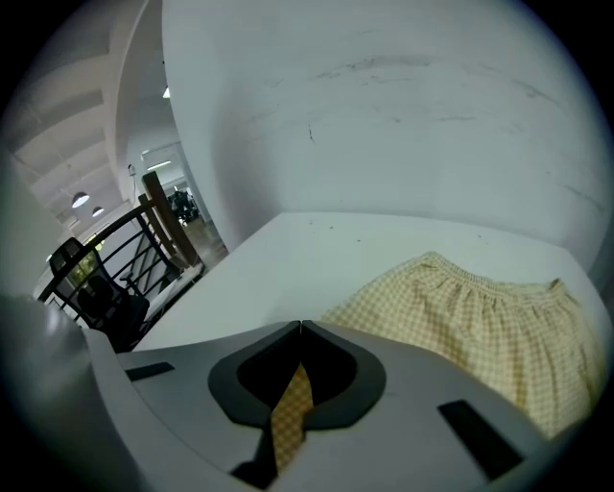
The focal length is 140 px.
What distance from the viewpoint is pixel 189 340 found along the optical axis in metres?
0.14

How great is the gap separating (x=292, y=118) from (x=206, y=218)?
4.49 m

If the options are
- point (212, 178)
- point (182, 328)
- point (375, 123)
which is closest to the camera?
point (182, 328)

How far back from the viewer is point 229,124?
30.7 cm

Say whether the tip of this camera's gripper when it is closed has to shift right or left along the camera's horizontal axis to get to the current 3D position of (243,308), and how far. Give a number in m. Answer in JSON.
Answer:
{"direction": "left", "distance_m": 0.071}

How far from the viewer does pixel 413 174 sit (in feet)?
0.69

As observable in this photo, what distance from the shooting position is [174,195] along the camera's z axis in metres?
3.63

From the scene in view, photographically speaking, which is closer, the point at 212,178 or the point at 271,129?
the point at 271,129

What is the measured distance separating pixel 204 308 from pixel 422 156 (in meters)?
0.43

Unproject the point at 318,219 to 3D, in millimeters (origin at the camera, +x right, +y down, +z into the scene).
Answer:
(33, -62, 322)

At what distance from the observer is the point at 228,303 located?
178 mm

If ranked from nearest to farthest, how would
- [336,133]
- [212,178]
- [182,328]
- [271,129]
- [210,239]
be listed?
[182,328], [336,133], [271,129], [212,178], [210,239]

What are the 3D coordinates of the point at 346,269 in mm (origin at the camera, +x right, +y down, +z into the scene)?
(57, 30, 189)

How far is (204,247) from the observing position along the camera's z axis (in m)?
2.43

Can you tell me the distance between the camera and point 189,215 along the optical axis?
4.12 m

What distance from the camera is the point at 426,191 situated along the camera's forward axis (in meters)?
0.21

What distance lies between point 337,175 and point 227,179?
365 millimetres

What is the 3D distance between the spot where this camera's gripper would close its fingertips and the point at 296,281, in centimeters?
8.5

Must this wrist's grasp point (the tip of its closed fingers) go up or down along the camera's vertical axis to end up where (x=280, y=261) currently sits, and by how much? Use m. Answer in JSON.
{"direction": "up", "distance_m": 0.029}

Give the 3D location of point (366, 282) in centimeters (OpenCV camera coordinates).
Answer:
(7.6, 4.3, 16.4)

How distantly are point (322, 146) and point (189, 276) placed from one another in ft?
6.66

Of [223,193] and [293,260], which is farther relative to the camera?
[223,193]

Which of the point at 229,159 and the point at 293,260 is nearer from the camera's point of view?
the point at 293,260

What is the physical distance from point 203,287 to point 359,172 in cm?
35.6

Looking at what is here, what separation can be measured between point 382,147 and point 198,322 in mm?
406

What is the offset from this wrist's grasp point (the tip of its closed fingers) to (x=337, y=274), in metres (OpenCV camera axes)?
(0.050, -0.017, 0.080)

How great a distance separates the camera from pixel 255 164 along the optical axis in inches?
13.88
